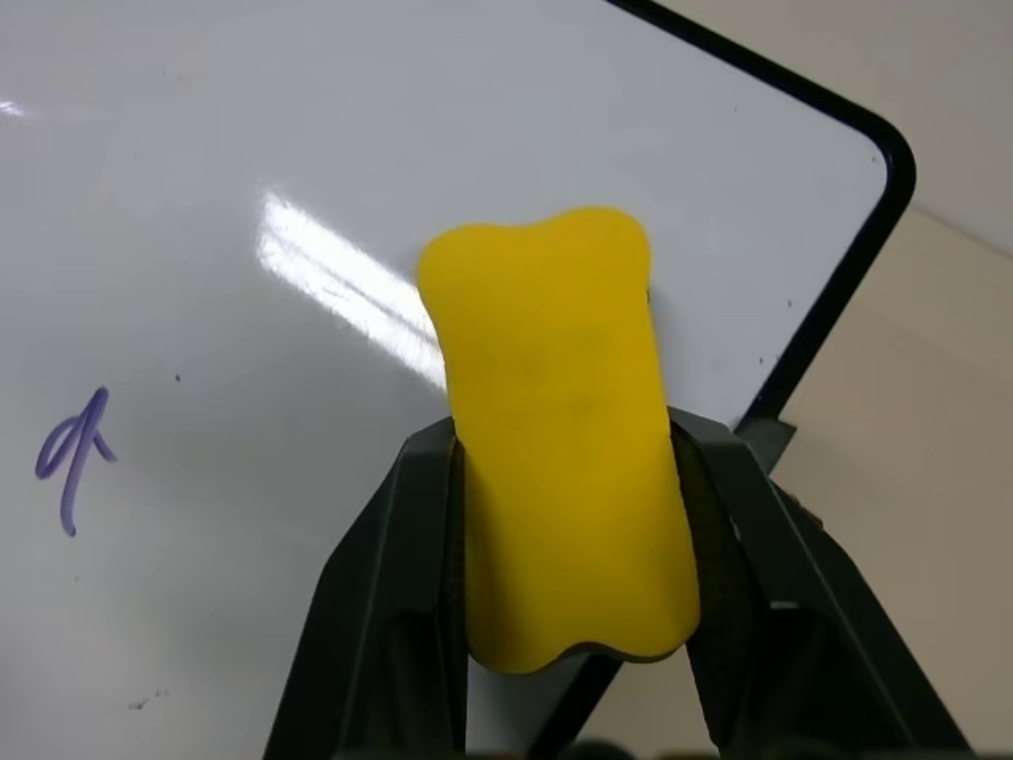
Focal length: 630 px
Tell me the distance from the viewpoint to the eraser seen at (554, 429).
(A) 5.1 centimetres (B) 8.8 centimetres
B
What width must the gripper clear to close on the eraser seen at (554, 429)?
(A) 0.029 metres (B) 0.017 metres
A
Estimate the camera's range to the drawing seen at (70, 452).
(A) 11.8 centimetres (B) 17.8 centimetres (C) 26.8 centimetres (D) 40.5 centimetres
A
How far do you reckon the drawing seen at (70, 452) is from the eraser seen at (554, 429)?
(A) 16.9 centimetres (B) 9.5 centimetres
B
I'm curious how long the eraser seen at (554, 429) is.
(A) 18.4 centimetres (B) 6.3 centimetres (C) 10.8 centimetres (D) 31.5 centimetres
B
